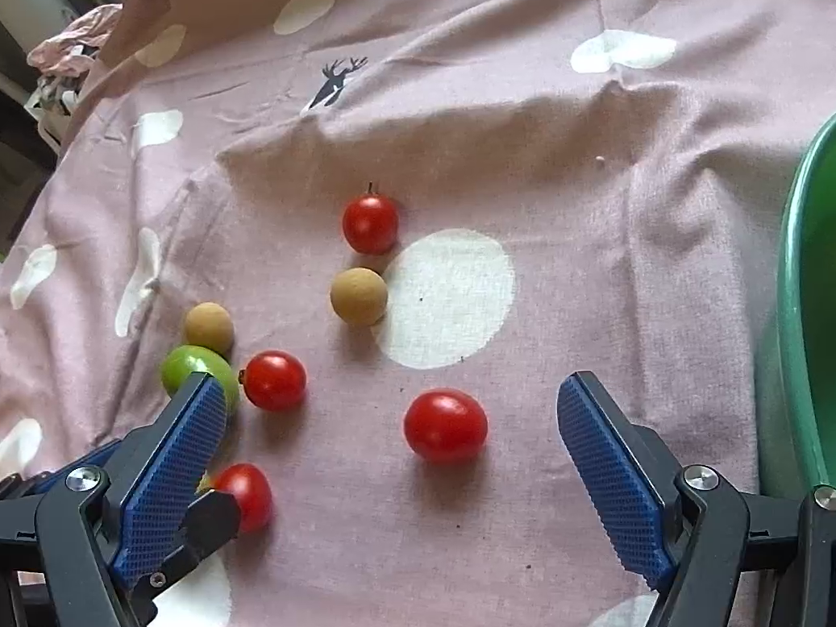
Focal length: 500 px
required jaw opening for the red tomato at pixel x=444, y=424: 3 cm.
the red tomato at pixel x=444, y=424 camera depth: 16 cm.
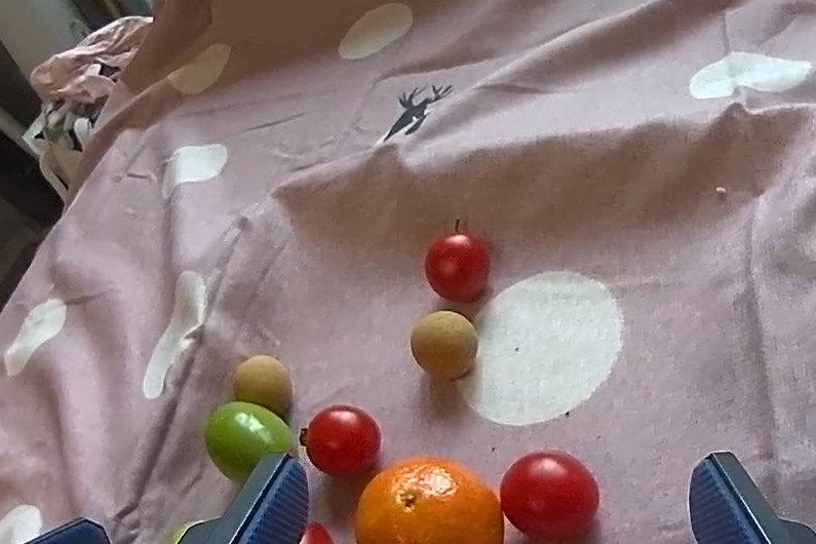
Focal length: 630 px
required jaw opening for the cherry tomato at pixel x=551, y=496: 3 cm.
the cherry tomato at pixel x=551, y=496 camera depth: 18 cm.
